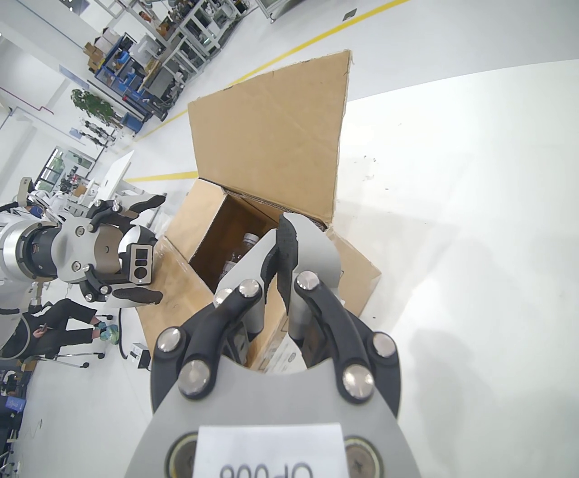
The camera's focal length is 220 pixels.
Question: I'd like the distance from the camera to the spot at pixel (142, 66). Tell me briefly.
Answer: About 156.9 inches.

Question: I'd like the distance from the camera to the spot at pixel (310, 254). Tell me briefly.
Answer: 3.7 inches or so.

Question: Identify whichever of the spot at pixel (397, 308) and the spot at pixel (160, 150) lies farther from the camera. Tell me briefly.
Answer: The spot at pixel (160, 150) is farther.

